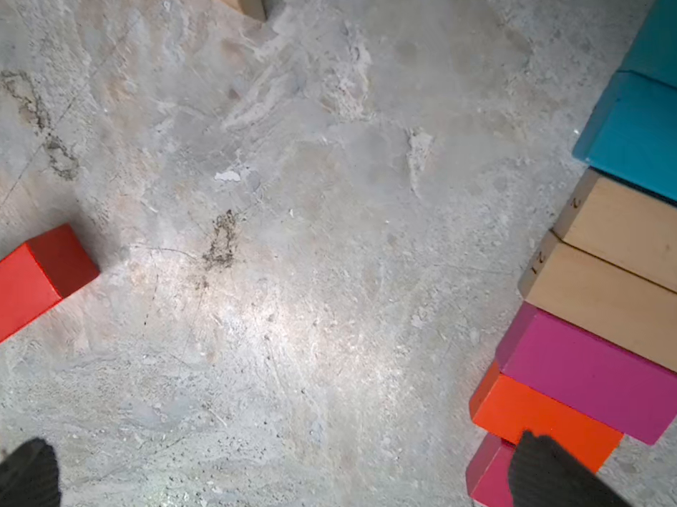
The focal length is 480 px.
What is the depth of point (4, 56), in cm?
22.4
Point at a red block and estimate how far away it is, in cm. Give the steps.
Location: (46, 269)
Edge pixels: (4, 258), (42, 314)
Size in the image = sqrt((42 - 4)^2 + (314 - 258)^2) = 68 px
Real size: about 2.9 cm
Depth = focal length * real size / size in the image = 480 * 2.9 / 68 = 20.5 cm
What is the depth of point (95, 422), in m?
0.258
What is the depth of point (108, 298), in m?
0.240
